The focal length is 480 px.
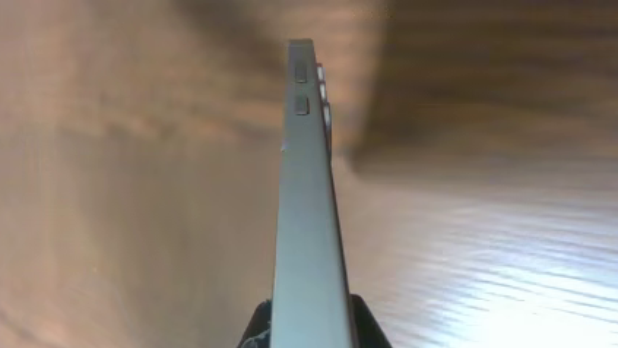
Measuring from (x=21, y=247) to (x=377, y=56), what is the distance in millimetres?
402

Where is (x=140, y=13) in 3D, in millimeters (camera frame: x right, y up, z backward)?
(-110, 105, -306)

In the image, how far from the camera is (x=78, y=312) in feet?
1.248

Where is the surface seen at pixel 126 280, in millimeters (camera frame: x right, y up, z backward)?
(-130, -75, -334)

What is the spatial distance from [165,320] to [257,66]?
0.178 meters

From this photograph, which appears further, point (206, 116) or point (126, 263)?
point (126, 263)

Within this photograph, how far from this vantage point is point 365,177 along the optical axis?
212 millimetres

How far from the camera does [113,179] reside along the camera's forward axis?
33.8cm

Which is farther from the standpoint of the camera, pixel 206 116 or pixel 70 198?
pixel 70 198

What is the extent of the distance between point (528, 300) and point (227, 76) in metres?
0.182

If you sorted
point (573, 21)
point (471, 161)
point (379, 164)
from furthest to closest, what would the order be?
point (379, 164)
point (471, 161)
point (573, 21)

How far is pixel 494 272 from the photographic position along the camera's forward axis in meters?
0.182

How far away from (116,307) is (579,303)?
0.300 m

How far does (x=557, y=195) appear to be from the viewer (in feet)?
0.549

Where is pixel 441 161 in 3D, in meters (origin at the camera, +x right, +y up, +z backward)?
(0.053, 0.005, -0.192)

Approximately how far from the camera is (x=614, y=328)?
16.0cm

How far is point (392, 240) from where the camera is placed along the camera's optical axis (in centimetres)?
20.7

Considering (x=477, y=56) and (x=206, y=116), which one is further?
(x=206, y=116)

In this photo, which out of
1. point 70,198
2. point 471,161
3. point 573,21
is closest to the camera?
point 573,21

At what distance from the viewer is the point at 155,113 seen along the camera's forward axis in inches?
11.89

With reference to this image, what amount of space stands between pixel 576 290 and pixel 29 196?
43.0cm

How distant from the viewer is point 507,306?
0.180 m

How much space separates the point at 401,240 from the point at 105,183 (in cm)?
23.5
